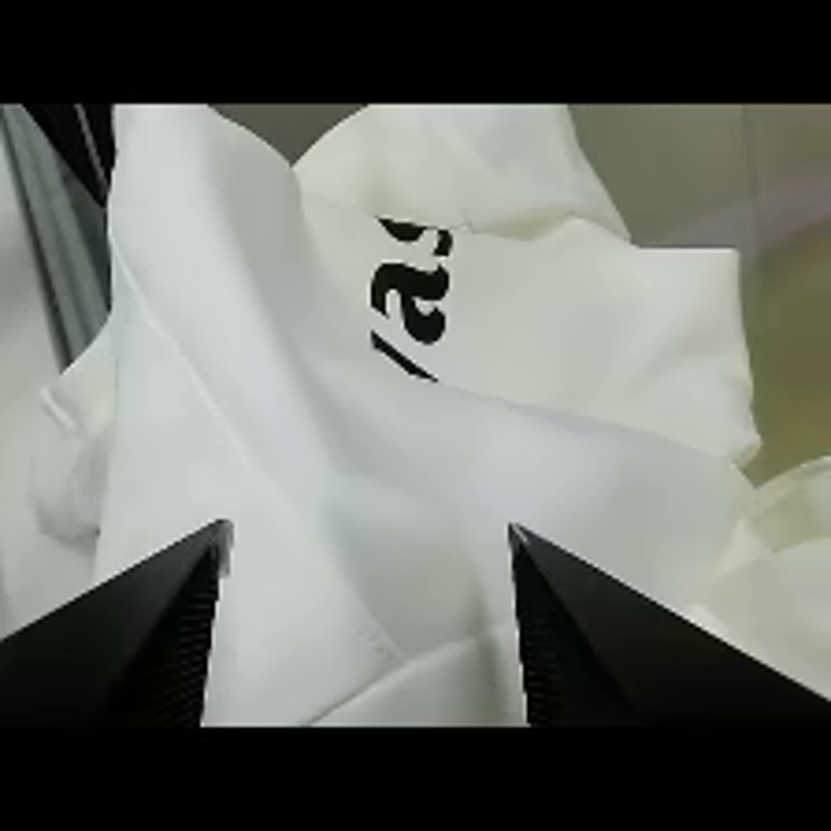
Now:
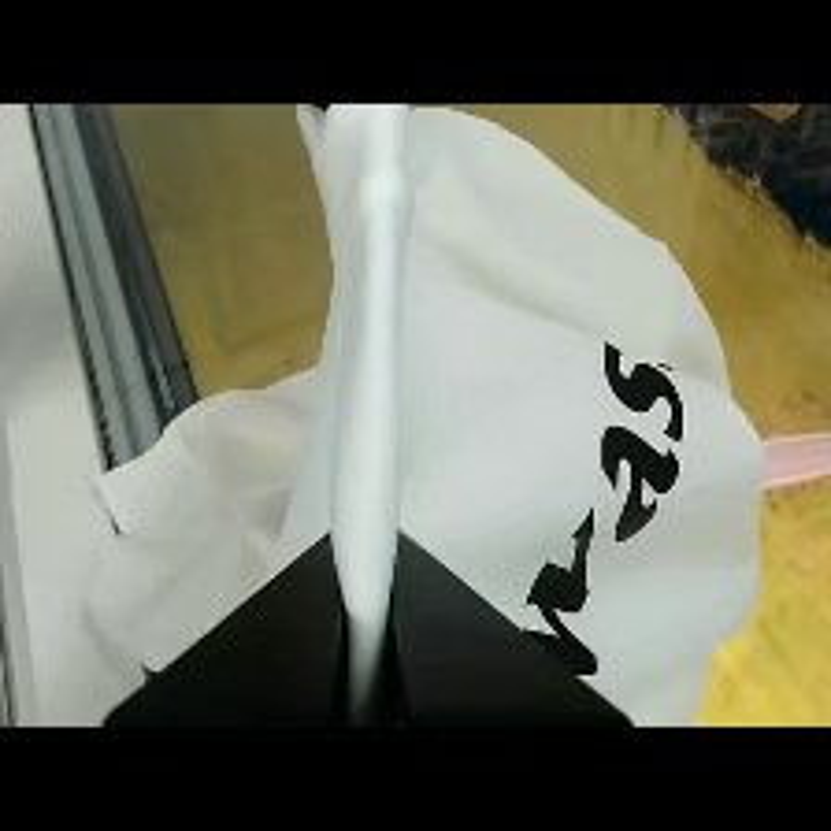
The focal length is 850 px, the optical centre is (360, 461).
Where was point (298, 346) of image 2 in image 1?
hidden
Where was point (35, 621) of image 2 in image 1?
out of view
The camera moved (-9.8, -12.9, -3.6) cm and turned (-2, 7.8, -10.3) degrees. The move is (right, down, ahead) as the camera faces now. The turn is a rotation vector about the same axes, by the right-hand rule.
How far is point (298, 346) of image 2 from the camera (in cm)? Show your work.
Same point in image 1: hidden, so can't triangulate
Depth by eye ≈ 61.7 cm
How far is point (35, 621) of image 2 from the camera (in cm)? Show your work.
Same point in image 1: out of view, so can't triangulate
Depth by eye ≈ 52.3 cm
